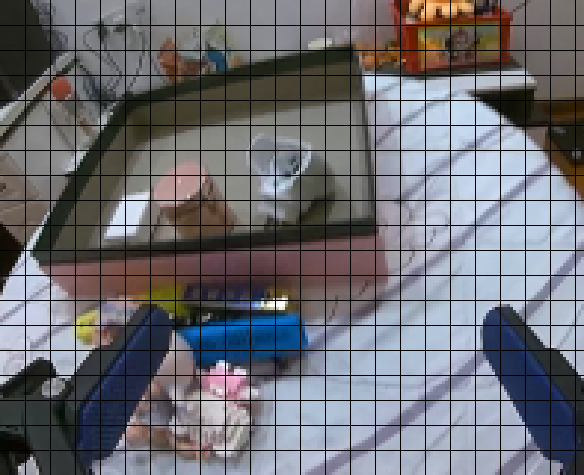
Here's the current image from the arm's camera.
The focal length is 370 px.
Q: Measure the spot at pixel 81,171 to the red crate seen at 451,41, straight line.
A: About 97.2 centimetres.
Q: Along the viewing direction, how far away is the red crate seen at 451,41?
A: About 86.6 centimetres.
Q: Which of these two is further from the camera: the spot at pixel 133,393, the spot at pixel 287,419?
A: The spot at pixel 287,419.
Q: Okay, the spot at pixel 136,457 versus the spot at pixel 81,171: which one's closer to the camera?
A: The spot at pixel 136,457.
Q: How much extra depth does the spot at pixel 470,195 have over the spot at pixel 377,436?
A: About 7.8 centimetres.
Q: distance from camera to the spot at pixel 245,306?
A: About 23.1 centimetres.
